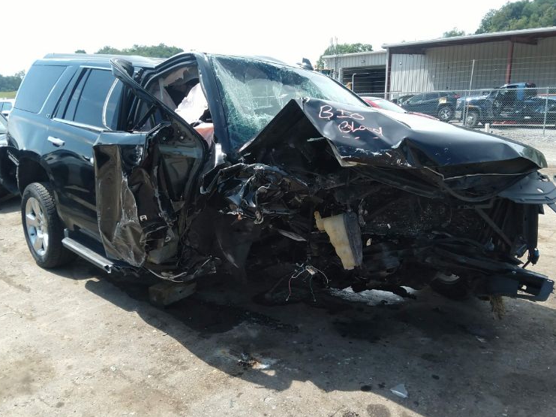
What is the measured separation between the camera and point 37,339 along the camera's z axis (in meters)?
3.82

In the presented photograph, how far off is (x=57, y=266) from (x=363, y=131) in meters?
3.91

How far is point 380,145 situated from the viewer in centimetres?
278

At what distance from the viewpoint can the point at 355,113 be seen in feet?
9.80

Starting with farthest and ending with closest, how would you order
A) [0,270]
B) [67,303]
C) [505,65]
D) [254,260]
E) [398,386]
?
[505,65], [0,270], [67,303], [254,260], [398,386]

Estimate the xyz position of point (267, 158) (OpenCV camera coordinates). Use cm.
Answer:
(-7, -34, 328)

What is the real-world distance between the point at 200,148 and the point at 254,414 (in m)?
1.80

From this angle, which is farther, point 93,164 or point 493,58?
point 493,58

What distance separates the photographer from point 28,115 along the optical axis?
538cm

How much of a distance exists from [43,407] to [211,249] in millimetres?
1510

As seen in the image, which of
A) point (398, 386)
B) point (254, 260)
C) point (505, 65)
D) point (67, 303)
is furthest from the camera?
point (505, 65)

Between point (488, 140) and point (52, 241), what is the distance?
4243mm

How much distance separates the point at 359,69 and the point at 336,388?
1317 inches

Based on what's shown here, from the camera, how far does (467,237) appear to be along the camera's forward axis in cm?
351

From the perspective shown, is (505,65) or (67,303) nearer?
(67,303)

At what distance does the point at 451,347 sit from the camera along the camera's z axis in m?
3.65

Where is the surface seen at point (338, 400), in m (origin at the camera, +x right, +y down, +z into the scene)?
(0.39, 1.21, 3.02)

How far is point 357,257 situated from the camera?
313 cm

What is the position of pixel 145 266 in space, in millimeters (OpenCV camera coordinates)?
(-1000, 435, 3611)

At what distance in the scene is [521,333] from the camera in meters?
3.87

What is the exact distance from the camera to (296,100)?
303cm

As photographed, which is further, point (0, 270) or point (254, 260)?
point (0, 270)

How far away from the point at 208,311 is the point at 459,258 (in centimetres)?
217
